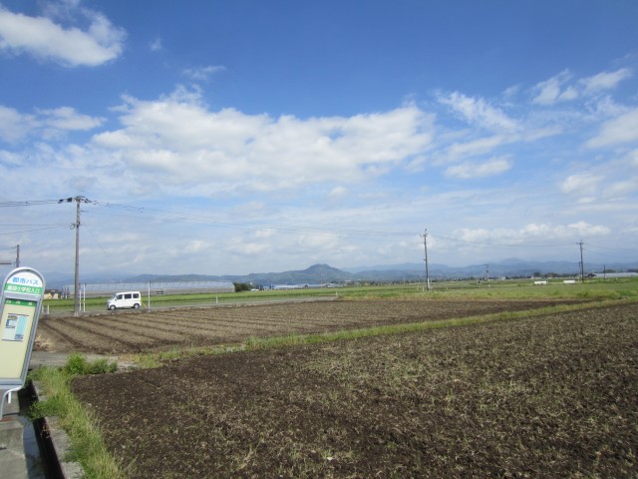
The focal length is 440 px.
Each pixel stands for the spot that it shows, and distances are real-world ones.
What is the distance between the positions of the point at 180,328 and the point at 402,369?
53.4ft

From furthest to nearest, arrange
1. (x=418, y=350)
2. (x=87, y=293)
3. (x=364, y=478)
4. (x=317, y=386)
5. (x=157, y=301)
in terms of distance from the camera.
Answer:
(x=87, y=293) > (x=157, y=301) > (x=418, y=350) > (x=317, y=386) > (x=364, y=478)

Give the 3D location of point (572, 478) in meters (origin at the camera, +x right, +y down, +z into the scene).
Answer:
(2.54, 2.39, 4.44)

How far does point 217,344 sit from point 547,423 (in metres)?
13.0

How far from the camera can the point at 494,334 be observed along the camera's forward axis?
51.6 ft

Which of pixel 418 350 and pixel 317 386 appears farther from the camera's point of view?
pixel 418 350

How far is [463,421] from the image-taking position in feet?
20.5

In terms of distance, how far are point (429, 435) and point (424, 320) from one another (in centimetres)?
1802

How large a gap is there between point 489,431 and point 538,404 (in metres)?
1.68

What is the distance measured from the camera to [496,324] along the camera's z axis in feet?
63.1

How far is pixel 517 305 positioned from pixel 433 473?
28723mm

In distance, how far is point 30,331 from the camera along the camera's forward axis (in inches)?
296

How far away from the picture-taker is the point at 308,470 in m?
4.85

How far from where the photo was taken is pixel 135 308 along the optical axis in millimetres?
42438

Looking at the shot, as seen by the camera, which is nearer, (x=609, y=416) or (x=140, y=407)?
(x=609, y=416)

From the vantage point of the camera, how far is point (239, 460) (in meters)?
5.23

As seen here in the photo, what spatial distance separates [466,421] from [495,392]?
1.78 meters

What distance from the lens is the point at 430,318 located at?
24172mm

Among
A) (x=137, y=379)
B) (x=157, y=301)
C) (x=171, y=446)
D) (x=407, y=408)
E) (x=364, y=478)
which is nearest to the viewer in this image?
(x=364, y=478)

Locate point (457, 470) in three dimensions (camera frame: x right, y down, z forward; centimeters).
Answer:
(146, 245, 470)

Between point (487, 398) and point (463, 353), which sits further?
point (463, 353)

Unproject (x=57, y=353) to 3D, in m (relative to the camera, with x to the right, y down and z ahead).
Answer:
(-9.34, 4.07, 15.82)

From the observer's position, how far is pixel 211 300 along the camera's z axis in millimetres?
55719
